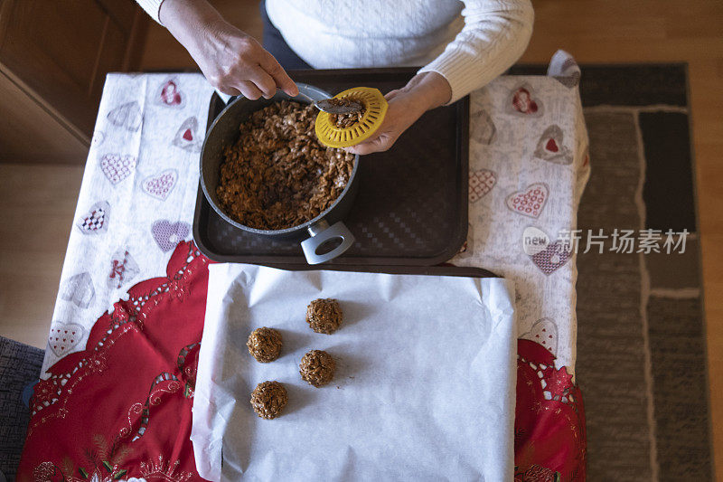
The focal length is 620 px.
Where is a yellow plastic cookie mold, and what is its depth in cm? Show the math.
Location: (357, 127)
Opposite edges: (321, 142), (383, 97)
Apparent size = √((383 - 321)² + (142 - 97)²) = 77 px
Actual size ≈ 8.5 cm
Distance from the camera = focal length · actual size / apparent size = 620 · 8.5 / 77 = 68.4 cm
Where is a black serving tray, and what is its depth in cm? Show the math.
Location: (386, 195)
Opposite edges: (201, 250), (467, 157)
Apparent size = √((467 - 201)² + (250 - 157)²) = 282 px
Actual size ≈ 38.1 cm
Distance from the camera = focal length · actual size / apparent size = 620 · 38.1 / 282 = 83.8 cm
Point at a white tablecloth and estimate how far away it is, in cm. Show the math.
Location: (168, 184)
Opposite edges: (78, 202), (584, 184)
Apparent size = √((584 - 78)² + (202 - 184)²) = 506 px
Actual size ≈ 70.4 cm
Distance from the camera = focal length · actual size / apparent size = 620 · 70.4 / 506 = 86.3 cm
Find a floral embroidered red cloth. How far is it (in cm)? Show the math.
Location: (157, 395)
Opposite edges: (35, 386), (582, 409)
Apparent size = √((582 - 35)² + (409 - 386)²) = 547 px
Actual size ≈ 71.5 cm
Distance from the camera = focal length · actual size / apparent size = 620 · 71.5 / 547 = 81.0 cm
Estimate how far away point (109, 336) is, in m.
0.839
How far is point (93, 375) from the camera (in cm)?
82.6
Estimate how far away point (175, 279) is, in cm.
85.3
